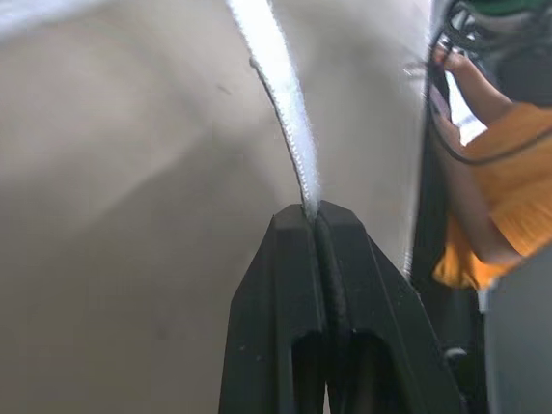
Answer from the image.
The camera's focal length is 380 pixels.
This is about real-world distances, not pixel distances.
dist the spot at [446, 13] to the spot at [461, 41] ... 23 mm
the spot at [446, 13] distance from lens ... 274 mm
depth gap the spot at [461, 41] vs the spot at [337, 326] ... 215 mm
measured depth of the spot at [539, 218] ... 736 mm
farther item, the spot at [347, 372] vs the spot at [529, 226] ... the spot at [529, 226]
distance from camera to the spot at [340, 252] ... 71 mm
